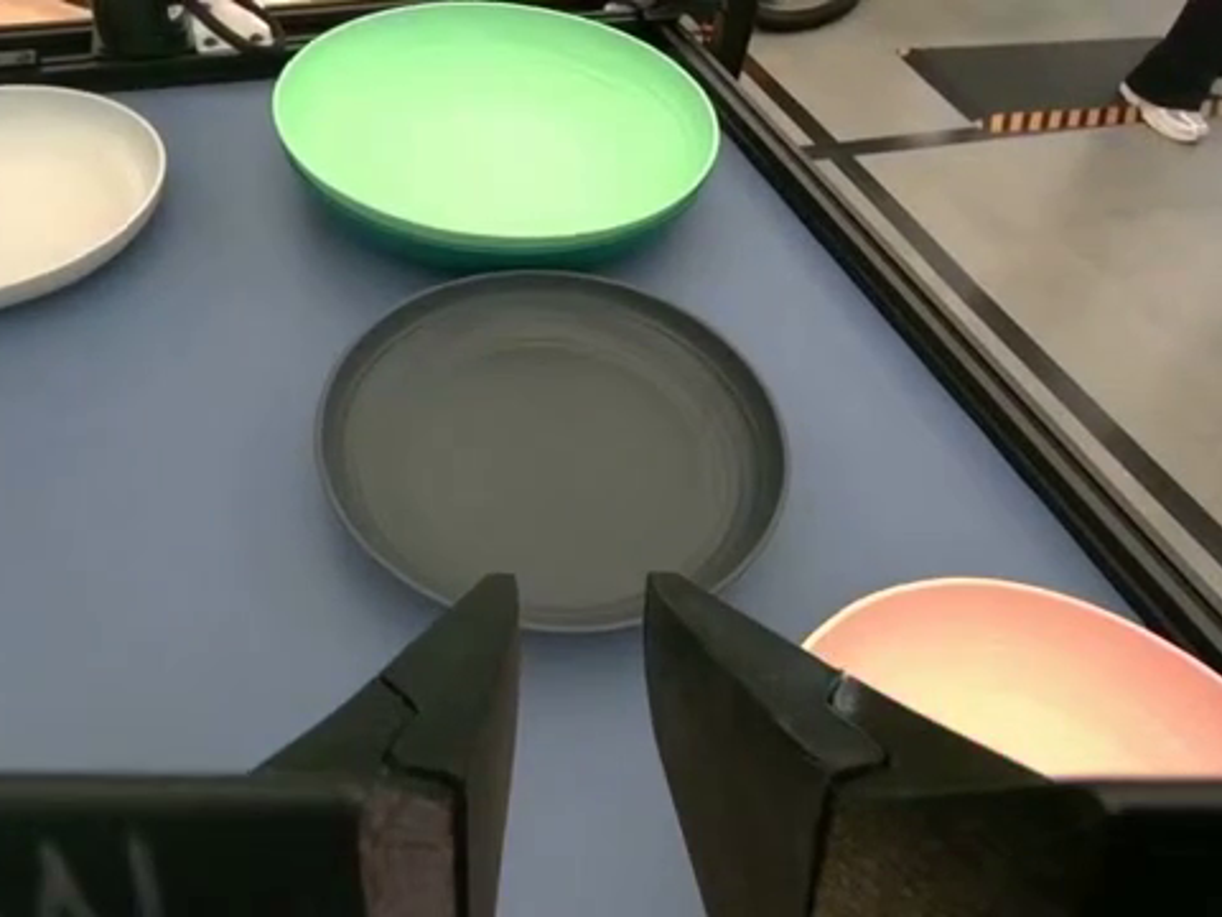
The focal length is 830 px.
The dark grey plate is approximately 19.3 centimetres in width.
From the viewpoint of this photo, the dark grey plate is 35.9 centimetres away.
